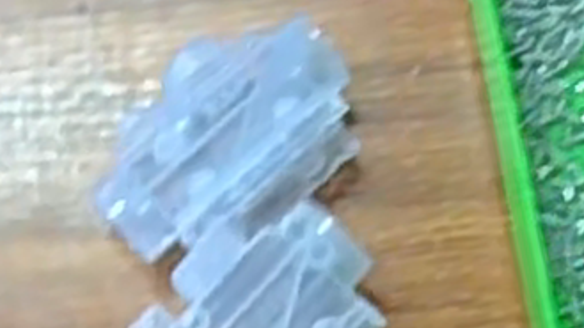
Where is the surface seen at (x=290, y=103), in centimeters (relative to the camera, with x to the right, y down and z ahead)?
(0.0, -1.5, 33.4)

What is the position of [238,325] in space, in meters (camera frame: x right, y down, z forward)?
(-0.013, 0.038, 0.321)

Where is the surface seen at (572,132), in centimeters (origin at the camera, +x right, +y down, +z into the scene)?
(7.2, -0.8, 34.5)

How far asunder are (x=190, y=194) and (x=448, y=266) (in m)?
0.071

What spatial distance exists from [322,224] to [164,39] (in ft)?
0.257

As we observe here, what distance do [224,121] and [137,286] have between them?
52 millimetres

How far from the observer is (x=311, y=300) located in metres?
0.324

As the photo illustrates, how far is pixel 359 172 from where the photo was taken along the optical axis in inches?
14.25

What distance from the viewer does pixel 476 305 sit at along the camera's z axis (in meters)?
0.347

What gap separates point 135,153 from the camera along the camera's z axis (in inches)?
13.39

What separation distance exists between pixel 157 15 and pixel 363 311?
107 millimetres

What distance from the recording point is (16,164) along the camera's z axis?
0.367 meters

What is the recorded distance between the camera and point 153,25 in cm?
37.5

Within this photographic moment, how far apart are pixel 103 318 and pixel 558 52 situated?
0.136 metres

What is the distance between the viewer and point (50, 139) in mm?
369

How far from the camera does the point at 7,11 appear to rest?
0.379 metres

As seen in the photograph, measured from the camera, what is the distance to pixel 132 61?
0.372 meters
